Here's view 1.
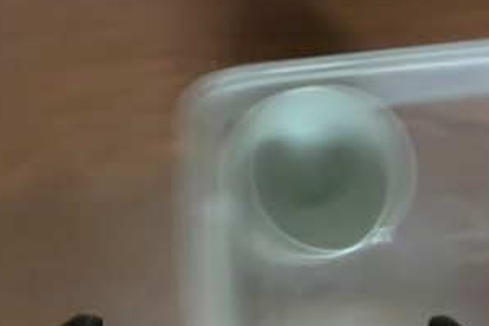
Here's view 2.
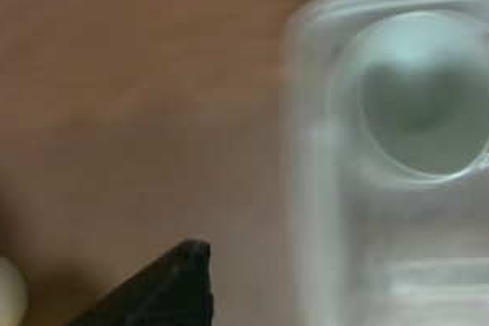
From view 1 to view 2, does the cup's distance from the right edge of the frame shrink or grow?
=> shrink
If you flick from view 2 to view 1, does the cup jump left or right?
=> left
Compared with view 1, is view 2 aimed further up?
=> no
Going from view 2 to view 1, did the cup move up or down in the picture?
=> down
